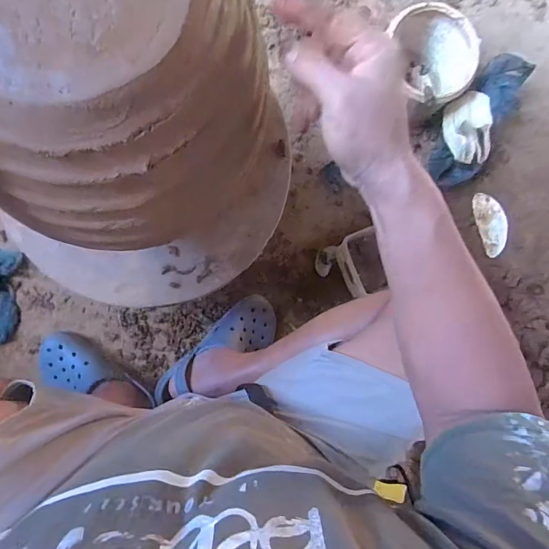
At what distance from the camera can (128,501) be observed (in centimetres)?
25.3

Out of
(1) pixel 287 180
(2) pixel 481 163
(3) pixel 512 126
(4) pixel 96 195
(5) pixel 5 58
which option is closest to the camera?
(5) pixel 5 58

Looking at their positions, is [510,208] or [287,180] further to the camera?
[510,208]

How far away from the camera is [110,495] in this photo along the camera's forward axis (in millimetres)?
257

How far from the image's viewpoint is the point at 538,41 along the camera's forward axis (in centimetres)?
95.3

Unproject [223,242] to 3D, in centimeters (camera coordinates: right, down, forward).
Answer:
(-7.1, -4.3, 54.6)

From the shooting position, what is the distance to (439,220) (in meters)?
0.329

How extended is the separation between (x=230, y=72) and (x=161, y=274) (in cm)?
31.2

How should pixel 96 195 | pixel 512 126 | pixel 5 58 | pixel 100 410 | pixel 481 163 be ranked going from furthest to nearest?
pixel 512 126, pixel 481 163, pixel 100 410, pixel 96 195, pixel 5 58

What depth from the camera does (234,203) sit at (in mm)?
544

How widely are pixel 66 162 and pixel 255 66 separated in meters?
0.163

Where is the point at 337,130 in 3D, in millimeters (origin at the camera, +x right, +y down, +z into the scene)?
(46, -107, 309)

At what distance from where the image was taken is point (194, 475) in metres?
0.292

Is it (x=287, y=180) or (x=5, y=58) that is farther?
(x=287, y=180)

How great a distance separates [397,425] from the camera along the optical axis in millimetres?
507

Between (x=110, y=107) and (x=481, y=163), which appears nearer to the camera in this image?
(x=110, y=107)

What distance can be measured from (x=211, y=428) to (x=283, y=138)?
1.293 feet

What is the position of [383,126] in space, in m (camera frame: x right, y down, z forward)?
(0.080, -0.109, 0.310)

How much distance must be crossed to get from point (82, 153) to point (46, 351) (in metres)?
0.584

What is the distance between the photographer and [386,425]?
1.702ft

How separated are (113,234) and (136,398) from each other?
1.558ft

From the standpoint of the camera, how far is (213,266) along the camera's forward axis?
0.546m

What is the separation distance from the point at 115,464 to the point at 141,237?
192 millimetres
